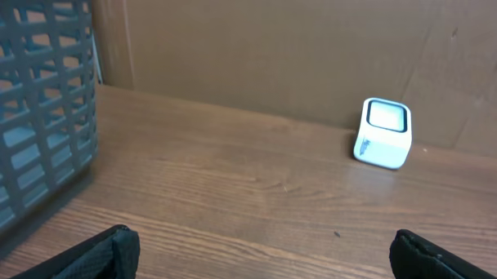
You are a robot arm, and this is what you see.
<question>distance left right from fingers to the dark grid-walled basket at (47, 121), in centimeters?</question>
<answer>Left 20.8cm.</answer>
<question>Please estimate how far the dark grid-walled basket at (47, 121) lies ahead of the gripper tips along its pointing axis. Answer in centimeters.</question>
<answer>16.8cm.</answer>
